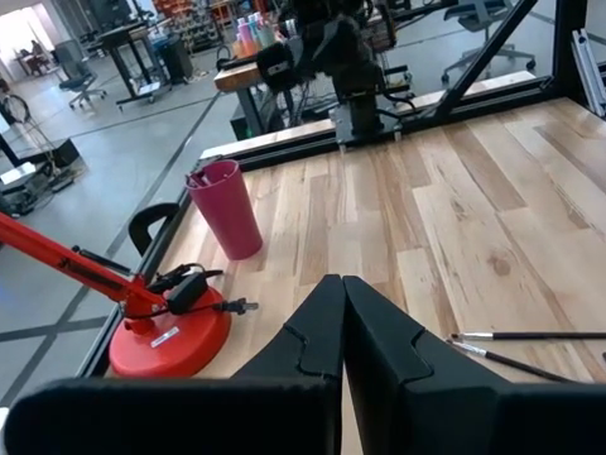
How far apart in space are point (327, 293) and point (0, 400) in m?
2.196

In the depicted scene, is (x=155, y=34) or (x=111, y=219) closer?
(x=111, y=219)

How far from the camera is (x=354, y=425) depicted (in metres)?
0.351

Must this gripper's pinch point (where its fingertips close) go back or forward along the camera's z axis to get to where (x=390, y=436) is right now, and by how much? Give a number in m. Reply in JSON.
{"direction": "back", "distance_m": 0.046}

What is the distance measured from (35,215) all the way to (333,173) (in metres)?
3.340

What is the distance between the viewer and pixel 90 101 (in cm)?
544.4

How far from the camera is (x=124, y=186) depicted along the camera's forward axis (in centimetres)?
325.3

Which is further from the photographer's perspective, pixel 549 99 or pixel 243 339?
pixel 549 99

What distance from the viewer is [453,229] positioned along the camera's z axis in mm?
528

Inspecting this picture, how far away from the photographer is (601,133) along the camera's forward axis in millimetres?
611

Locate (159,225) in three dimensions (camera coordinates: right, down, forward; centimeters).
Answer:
(-28.1, -0.3, 80.4)

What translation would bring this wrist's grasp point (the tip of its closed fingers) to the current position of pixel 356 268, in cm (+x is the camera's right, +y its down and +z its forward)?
(5.7, 3.2, 40.9)

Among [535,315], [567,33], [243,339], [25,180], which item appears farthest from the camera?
[25,180]

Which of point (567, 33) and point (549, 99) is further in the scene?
point (549, 99)

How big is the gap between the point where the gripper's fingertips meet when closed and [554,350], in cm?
33.8

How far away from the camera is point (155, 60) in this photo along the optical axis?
198.17 inches

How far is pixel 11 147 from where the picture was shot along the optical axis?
3.920 m

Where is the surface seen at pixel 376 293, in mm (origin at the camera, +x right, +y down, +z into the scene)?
(17, 15, 93)

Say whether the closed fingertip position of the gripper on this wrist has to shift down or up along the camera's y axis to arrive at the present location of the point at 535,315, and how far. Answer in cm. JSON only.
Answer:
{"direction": "down", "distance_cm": 6.5}

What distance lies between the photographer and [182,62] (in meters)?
5.138

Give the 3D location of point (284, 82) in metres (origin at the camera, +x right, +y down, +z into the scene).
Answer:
(-0.026, -0.204, 0.579)

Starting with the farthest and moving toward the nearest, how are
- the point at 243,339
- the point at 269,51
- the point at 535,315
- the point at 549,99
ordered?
1. the point at 549,99
2. the point at 269,51
3. the point at 243,339
4. the point at 535,315

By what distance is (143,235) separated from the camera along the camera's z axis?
0.730 metres

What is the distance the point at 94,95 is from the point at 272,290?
6066mm

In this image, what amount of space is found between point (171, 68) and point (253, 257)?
518.9 centimetres

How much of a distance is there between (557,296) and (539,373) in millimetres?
97

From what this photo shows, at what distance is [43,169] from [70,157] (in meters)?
0.303
